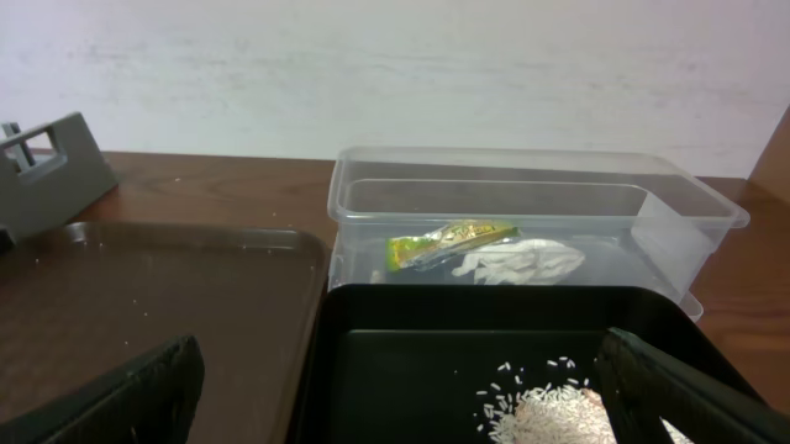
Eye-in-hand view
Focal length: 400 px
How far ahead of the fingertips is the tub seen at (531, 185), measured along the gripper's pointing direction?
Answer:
About 30.9 centimeters, forward only.
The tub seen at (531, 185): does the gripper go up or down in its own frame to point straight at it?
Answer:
The gripper should go down.
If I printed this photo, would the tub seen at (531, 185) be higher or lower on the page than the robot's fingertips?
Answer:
In the photo, the tub seen at (531, 185) appears higher than the robot's fingertips.
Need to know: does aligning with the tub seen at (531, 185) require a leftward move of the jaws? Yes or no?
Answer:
No
